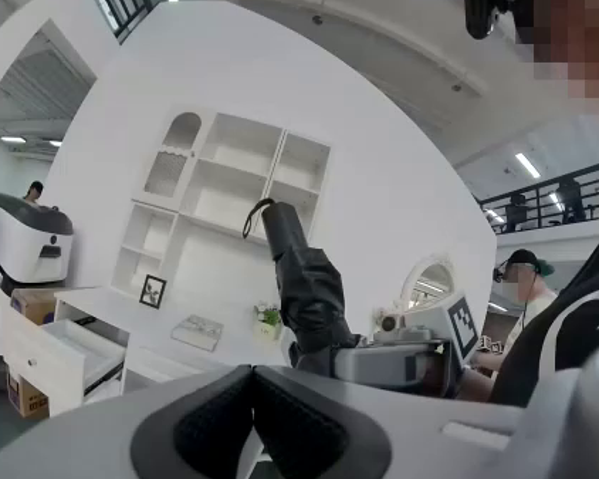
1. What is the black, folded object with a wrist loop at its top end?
It is a folded compact umbrella.
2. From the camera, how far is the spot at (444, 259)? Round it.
1.6 metres.
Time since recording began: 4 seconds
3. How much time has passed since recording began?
4 seconds
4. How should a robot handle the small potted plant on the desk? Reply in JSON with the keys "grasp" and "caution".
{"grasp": "hold the pot gently from its sides", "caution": "keep it upright and avoid crushing the leaves"}
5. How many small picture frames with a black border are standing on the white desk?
There is one black-bordered picture frame standing on the desk.
